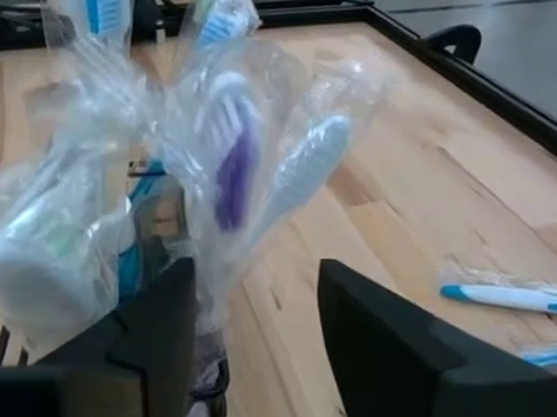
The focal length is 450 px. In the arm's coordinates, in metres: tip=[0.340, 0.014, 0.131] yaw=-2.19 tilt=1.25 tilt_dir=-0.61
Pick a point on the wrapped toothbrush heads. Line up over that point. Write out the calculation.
Wrapped toothbrush heads: at (236, 157)
Spot straight below the gripper: below the picture
Offset right in the picture ≈ -0.006 m
Offset up in the picture ≈ 0.018 m
Picture right, in the arm's axes = (cos(yaw), sin(yaw)) = (cos(-2.19), sin(-2.19)) = (-0.580, -0.814)
Picture up, in the arm's axes = (-sin(yaw), cos(yaw)) = (0.814, -0.580)
Move = offset right × picture right + offset up × picture up = -0.006 × (-0.580, -0.814) + 0.018 × (0.814, -0.580) = (0.018, -0.006) m
Target = tip + move = (0.340, 0.014) + (0.018, -0.006) = (0.358, 0.008) m
Length of the move = √(0.018² + (-0.006)²) = 0.019 m
Lined up before the move (within 0.02 m)? 0.019 < 0.02, so yes
